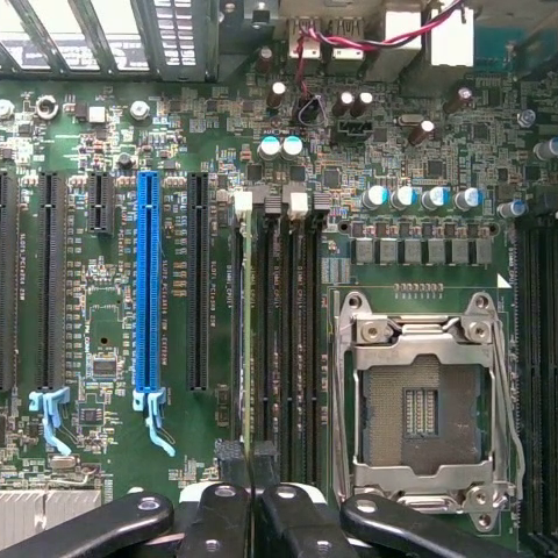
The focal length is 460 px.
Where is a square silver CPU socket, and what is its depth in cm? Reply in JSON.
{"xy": [429, 401], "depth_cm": 19.8}
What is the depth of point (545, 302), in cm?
20.1
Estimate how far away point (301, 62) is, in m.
0.186
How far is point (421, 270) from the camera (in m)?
0.202
